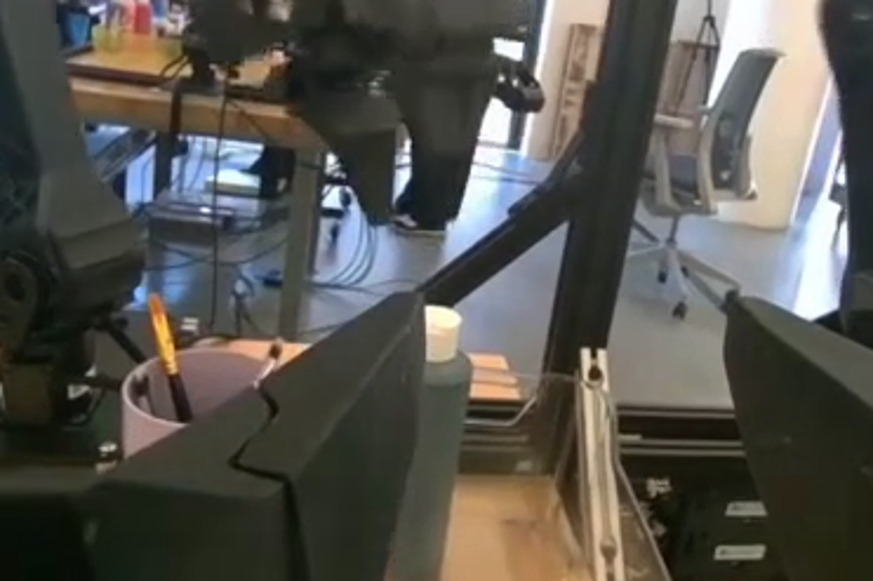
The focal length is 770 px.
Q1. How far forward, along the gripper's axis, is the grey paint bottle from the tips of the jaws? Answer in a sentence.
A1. It's 9.8 inches.

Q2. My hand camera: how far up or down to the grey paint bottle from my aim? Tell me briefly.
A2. About 11.0 inches down.

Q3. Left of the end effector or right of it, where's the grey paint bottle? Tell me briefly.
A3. Left, as far as I can tell.

